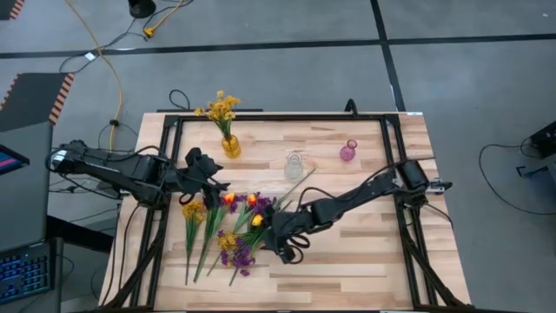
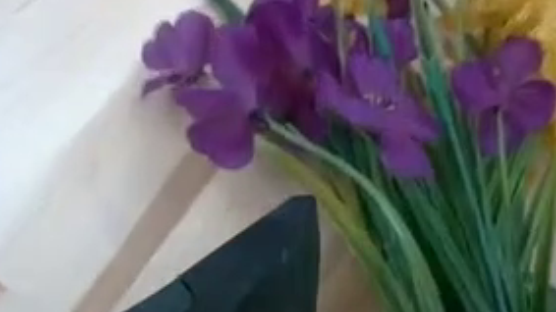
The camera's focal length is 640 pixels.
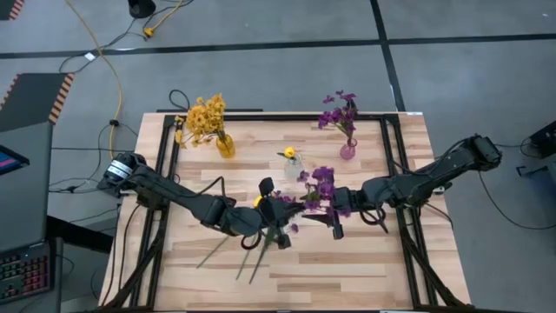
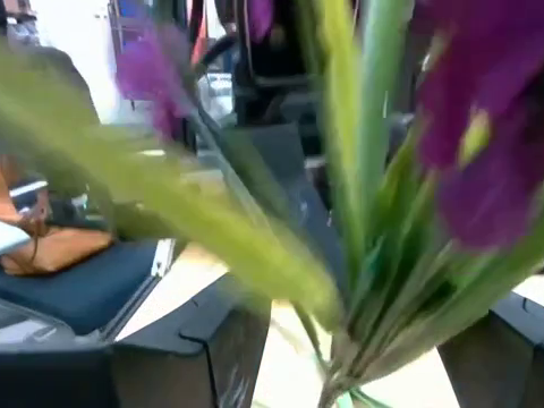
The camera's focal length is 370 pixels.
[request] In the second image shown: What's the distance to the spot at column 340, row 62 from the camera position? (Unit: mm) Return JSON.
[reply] {"answer_mm": 177}
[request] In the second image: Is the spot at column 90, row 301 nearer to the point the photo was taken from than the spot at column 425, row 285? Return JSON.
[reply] {"answer": false}
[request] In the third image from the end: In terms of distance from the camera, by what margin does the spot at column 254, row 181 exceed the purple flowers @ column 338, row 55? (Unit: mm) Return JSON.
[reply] {"answer_mm": 37}
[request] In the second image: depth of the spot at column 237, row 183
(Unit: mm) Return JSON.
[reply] {"answer_mm": 214}
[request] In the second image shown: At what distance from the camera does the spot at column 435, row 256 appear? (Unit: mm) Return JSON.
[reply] {"answer_mm": 171}
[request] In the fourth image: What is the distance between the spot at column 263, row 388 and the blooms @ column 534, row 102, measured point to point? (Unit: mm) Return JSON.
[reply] {"answer_mm": 422}
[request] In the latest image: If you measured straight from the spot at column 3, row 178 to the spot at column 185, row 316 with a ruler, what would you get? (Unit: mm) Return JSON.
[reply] {"answer_mm": 1268}
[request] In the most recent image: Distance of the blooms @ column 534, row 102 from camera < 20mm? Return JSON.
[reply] {"answer": false}
